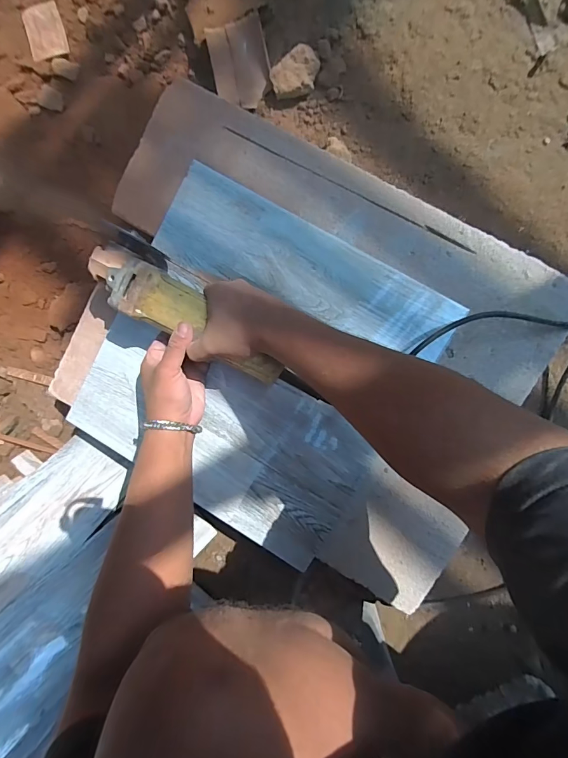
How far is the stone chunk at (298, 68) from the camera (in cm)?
54.5
